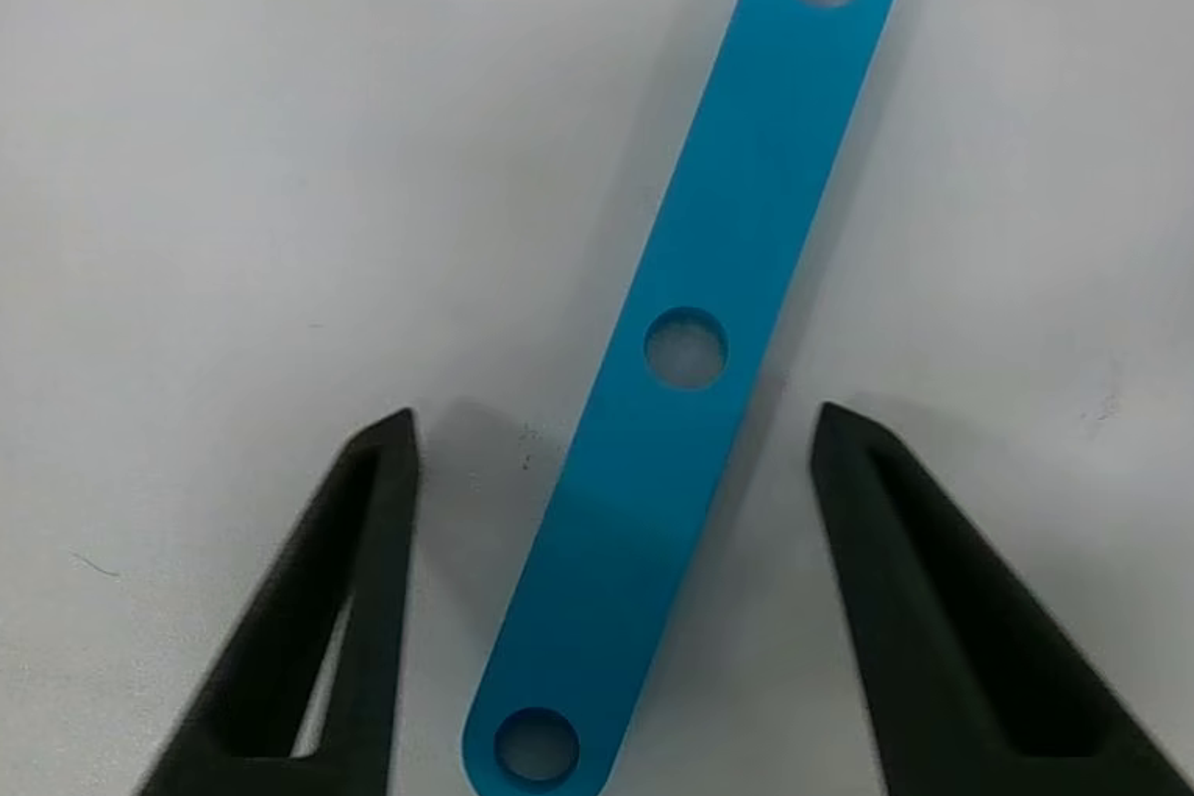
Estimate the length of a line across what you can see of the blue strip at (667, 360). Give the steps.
Actual size ≈ 1.8 cm
Edges: (611, 339), (751, 392)
Size in pixels = √((751 - 611)² + (392 - 339)²) = 150 px
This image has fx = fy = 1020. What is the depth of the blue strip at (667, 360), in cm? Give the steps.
Depth = focal length × actual size / size in pixels = 1020 × 1.8 / 150 = 12.2 cm
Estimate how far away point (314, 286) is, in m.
0.131
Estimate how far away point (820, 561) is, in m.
0.127
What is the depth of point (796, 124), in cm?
12.4
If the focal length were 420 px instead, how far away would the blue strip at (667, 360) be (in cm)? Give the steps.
Depth = focal length × actual size / size in pixels = 420 × 1.8 / 150 = 5.0 cm
